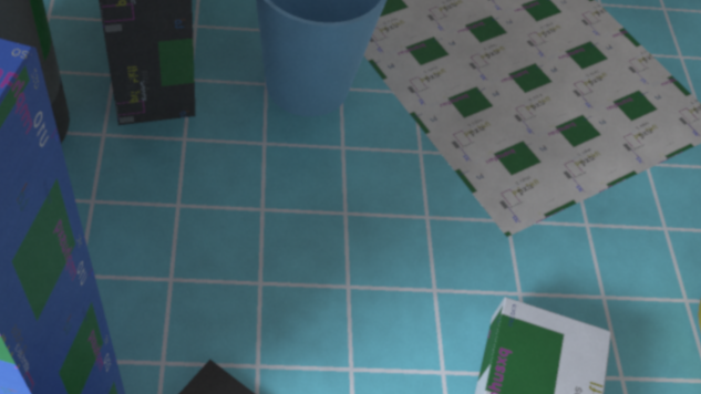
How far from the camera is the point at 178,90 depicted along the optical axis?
0.535m

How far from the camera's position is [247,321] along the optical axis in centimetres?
48.0

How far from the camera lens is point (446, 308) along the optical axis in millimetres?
504

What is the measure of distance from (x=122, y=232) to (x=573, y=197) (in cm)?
30.3

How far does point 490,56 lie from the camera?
634 millimetres

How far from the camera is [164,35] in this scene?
493 mm

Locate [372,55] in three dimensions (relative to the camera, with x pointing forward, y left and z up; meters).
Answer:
(0.618, -0.016, 0.106)

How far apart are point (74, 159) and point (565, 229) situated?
1.081 feet

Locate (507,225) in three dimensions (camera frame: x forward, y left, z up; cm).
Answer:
(54.6, -10.4, -1.9)

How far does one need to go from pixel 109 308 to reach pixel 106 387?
0.096 metres

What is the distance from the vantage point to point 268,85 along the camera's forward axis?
22.53 inches

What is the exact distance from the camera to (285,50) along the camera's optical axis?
51.8cm

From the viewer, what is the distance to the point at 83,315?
1.040ft
